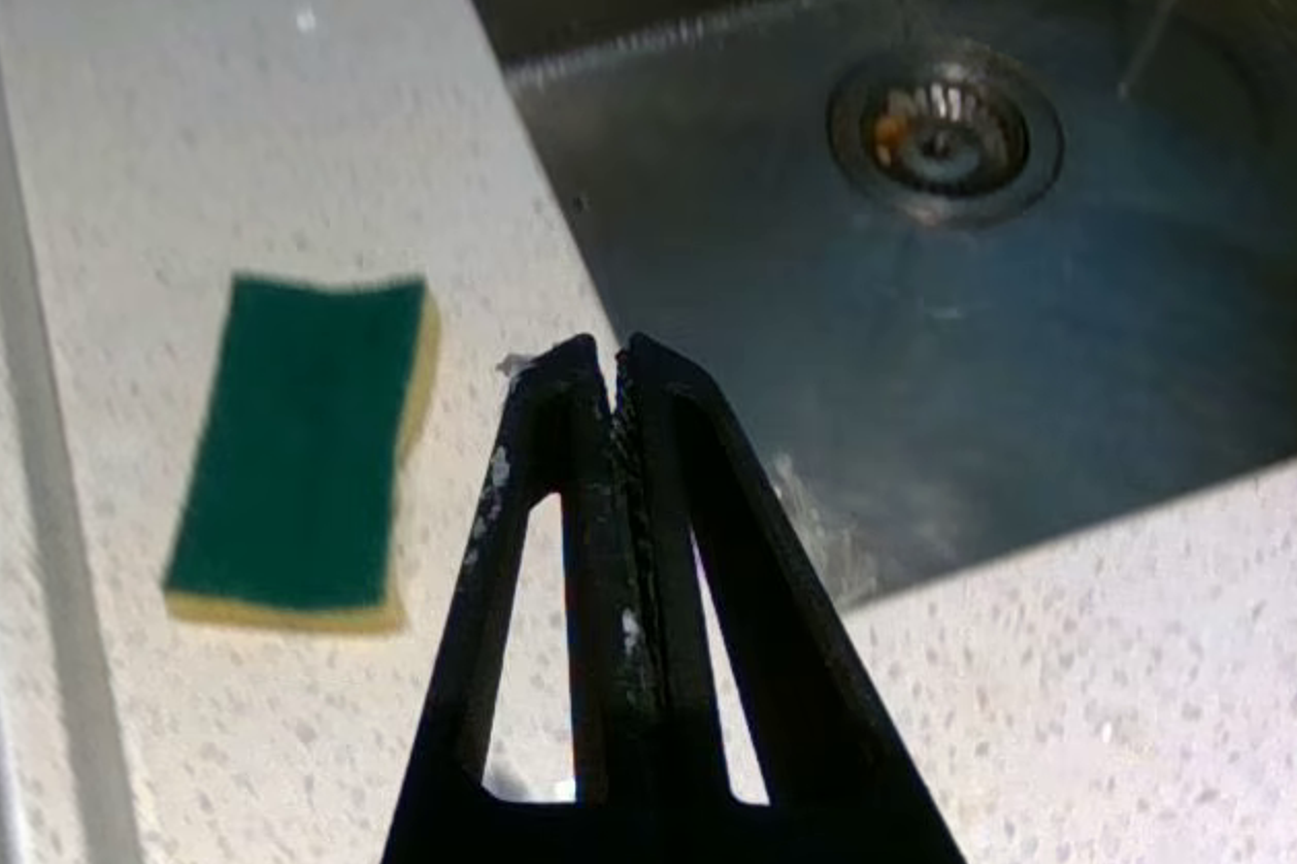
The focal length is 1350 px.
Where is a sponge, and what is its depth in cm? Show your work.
Pixel: (279, 566)
Edge pixels: (202, 436), (396, 460)
Size in the image = √((396 - 202)² + (460 - 436)²) = 195 px
Real size ≈ 5.4 cm
Depth = focal length × real size / size in the image = 1350 × 5.4 / 195 = 37.4 cm
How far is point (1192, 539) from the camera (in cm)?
33.9
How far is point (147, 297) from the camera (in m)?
0.389
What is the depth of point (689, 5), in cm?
68.0
